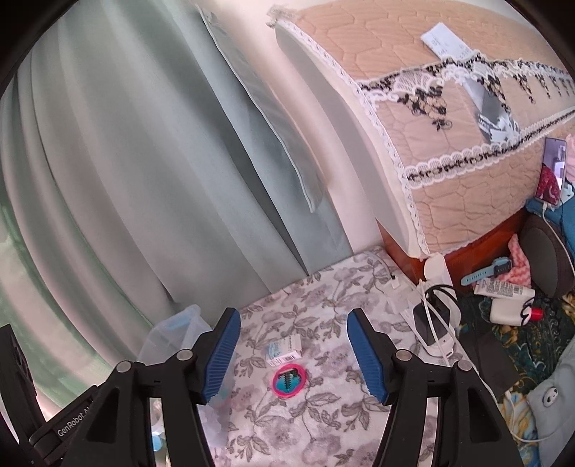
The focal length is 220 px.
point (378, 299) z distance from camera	41 cm
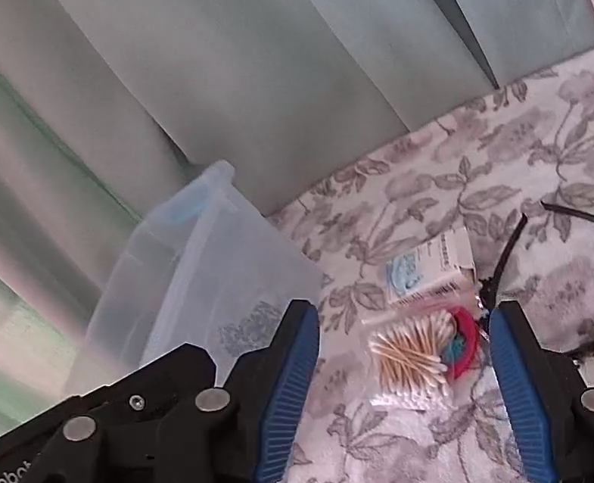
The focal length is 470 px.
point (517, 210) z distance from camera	35 cm
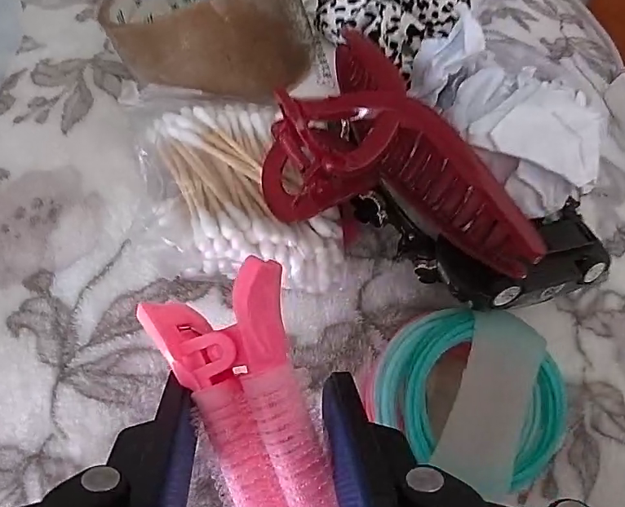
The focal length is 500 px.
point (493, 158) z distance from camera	16 cm
